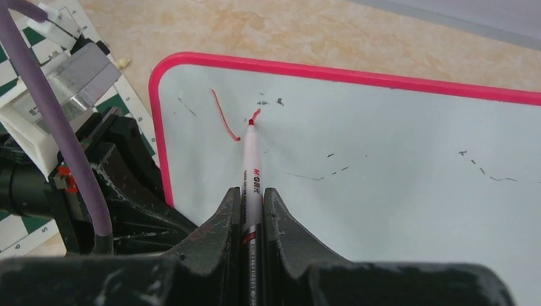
Distance of the short red stroke @ [223, 118] from the lens, in millimetres? Answer in a sentence. That's 191 millimetres.
From this vantage point, how far off is the spot at [471, 21], in millimetres? Answer in a sentence. It's about 480 millimetres away.
Is the spot at [136, 77] farther from the camera than the white marker @ [252, 166]? (yes/no) yes
How long would a straight line from the whiteboard @ [395, 162] to the short red stroke @ [223, 118] be, in millimetres? Answer in a sentence. I get 105 millimetres.
How far is the spot at [251, 55] to the spot at [471, 21], in millimetres? Tell me briefly. ~334 millimetres
How far back is the spot at [202, 25] relative to the spot at [186, 157], as seen by the camera, in millimetres? Tell me briefly. Around 265 millimetres, I think.
